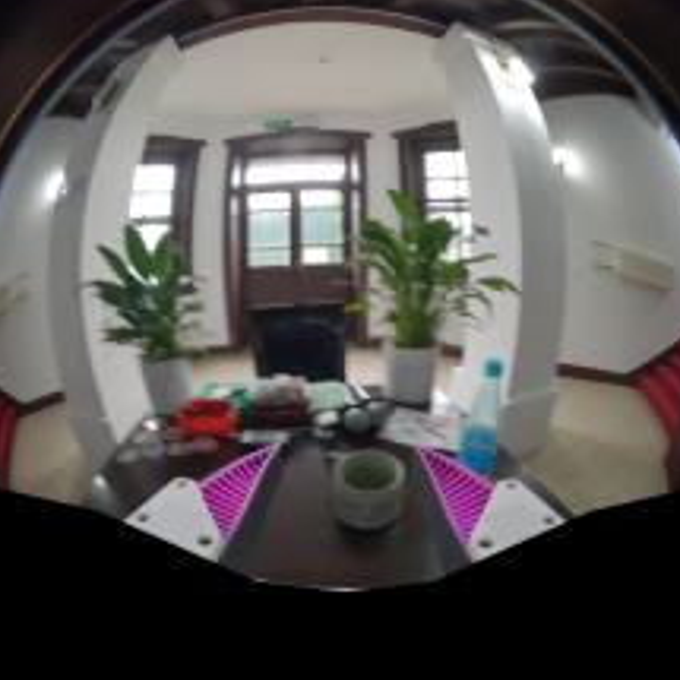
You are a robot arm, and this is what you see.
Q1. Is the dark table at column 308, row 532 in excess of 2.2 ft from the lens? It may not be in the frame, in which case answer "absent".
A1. No.

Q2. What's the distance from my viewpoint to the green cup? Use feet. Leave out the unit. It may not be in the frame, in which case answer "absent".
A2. 1.3

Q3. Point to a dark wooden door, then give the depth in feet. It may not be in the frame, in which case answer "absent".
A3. column 302, row 248, 12.3 ft

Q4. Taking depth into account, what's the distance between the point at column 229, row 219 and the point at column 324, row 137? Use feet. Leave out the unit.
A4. 5.5

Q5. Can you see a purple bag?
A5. No.

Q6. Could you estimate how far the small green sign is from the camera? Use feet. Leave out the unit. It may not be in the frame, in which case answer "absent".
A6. 9.1

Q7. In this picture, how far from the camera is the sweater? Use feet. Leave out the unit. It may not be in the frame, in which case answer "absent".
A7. absent

